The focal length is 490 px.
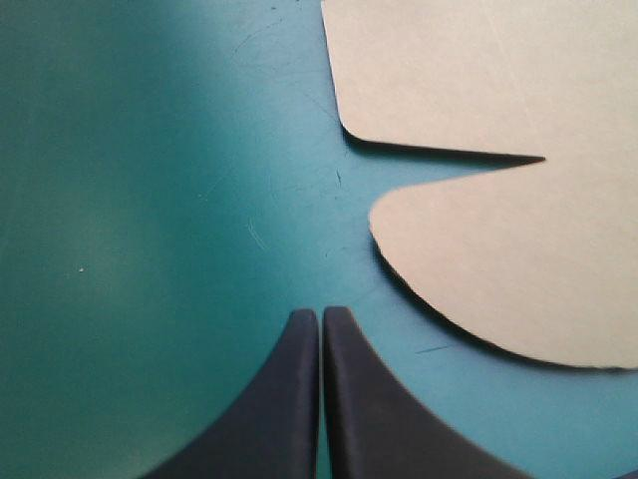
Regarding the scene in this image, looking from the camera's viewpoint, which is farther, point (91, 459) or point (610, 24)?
point (610, 24)

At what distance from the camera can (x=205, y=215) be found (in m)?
0.264

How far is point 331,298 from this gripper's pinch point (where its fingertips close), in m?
0.120

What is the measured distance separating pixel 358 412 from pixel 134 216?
0.724 ft

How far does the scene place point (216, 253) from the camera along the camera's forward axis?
0.254 meters

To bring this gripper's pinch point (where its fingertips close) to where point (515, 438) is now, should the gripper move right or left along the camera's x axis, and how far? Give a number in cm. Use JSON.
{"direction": "right", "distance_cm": 8.3}

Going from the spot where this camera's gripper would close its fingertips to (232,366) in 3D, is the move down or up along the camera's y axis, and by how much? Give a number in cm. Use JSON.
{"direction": "down", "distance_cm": 3.9}

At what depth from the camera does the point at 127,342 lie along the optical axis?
23.8 centimetres

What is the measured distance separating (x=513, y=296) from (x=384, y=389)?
17.4 centimetres

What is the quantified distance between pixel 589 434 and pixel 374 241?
123 mm

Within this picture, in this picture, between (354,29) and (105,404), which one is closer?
(105,404)

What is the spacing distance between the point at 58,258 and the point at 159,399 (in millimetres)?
94

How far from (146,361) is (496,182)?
19.7 centimetres

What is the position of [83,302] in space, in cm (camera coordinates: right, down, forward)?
(-11.6, 4.4, 24.8)

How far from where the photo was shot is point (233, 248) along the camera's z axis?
254 mm

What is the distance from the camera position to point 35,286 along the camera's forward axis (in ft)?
0.831

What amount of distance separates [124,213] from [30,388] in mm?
94

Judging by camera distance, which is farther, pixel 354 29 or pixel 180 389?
pixel 354 29

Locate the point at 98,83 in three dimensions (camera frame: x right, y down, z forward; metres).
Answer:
(-0.134, -0.082, 0.308)

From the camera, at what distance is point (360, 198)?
26.2cm

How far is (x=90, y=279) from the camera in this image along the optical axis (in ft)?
0.829

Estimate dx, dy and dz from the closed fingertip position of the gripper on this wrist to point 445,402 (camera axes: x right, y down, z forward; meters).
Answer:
(0.055, 0.051, 0.097)

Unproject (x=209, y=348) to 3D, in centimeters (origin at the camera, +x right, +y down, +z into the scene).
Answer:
(-5.0, 6.3, 23.4)

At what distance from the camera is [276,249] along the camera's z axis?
0.829 feet

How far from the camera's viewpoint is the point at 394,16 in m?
0.314
